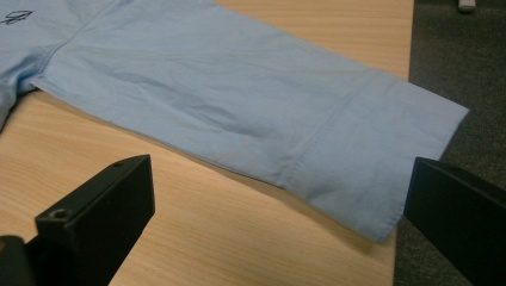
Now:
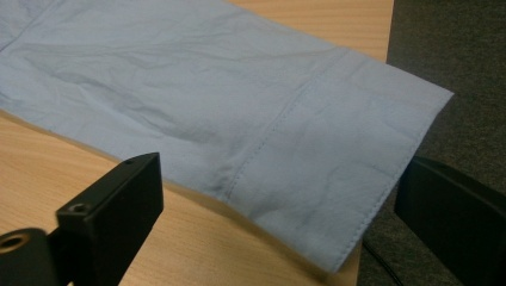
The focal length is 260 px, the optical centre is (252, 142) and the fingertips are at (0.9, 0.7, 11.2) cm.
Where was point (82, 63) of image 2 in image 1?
[141, 66]
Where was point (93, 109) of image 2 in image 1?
[152, 105]
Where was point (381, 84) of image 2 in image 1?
[411, 99]
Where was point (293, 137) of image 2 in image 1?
[344, 135]
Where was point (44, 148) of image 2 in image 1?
[105, 137]
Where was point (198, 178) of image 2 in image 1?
[259, 166]
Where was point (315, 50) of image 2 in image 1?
[352, 70]
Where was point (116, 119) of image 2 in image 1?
[175, 115]
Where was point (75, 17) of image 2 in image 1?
[126, 25]
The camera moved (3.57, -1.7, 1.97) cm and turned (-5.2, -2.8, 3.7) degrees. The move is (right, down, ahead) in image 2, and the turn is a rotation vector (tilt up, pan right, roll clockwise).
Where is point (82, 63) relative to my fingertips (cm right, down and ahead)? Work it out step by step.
In image 1: (141, 66)
Lens distortion: small
Without the rotation = (141, 66) rotated by (5.2, 2.8, -3.7) degrees = (147, 49)
Shift in x = 147 - 82 = 65 px
Pixels from centre = 147 - 252 = -105 px
Depth = (focal length * move right - pixels from centre * move ahead) / shift = (260 * 3.57 - (-105) * 1.97) / 65 = (928.2 - (-206.85)) / 65 = 1135.05 / 65 = 17.5 cm
Right of the camera = (x - centre x) * depth / focal length = (82 - 252) * 17.5 / 260 = -11.4 cm
Down from the camera = (y - centre y) * depth / focal length = (63 - 142) * 17.5 / 260 = -5.3 cm
From the fingertips = (right, down, depth) - fingertips = (-11.4, -5.3, 17.5) - (0.9, 0.7, 11.2) = (-12.3, -6.0, 6.3) cm
Between the fingers? no
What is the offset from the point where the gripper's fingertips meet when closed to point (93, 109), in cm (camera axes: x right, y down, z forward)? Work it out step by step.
In image 1: (152, 105)
Lens distortion: small
Without the rotation = (152, 105) rotated by (5.2, 2.8, -3.7) degrees = (162, 88)
Shift in x = 162 - 93 = 69 px
Pixels from centre = 162 - 252 = -90 px
Depth = (focal length * move right - pixels from centre * move ahead) / shift = (260 * 3.57 - (-90) * 1.97) / 69 = (928.2 - (-177.3)) / 69 = 1105.5 / 69 = 16.0 cm
Right of the camera = (x - centre x) * depth / focal length = (93 - 252) * 16.0 / 260 = -9.8 cm
Down from the camera = (y - centre y) * depth / focal length = (109 - 142) * 16.0 / 260 = -2.0 cm
From the fingertips = (right, down, depth) - fingertips = (-9.8, -2.0, 16.0) - (0.9, 0.7, 11.2) = (-10.7, -2.7, 4.8) cm
Between the fingers? no
